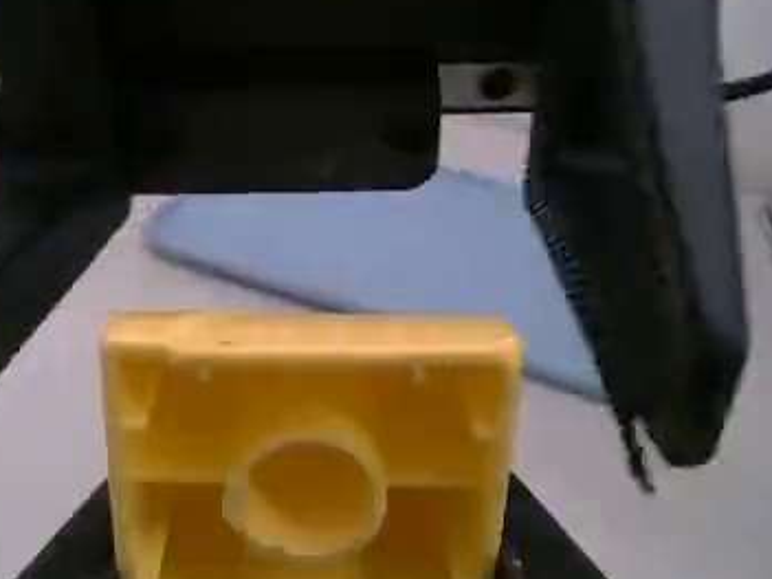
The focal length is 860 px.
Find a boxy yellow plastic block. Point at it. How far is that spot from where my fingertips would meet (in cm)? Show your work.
Where the fingertips would meet: at (306, 503), depth ≈ 9.5 cm
Boxy yellow plastic block: at (311, 463), depth ≈ 7.1 cm
Ahead = object depth - fingertip depth = 7.1 - 9.5 = -2.4 cm
Right of the fingertips ≈ 0.0 cm
Down from the fingertips ≈ -1.2 cm
Distance = √(ahead² + right² + down²) = √((-2.4)² + 0.0² + (-1.2)²) = 2.7 cm
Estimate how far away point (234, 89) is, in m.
0.14
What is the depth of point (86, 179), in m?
0.12
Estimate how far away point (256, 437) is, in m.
0.07
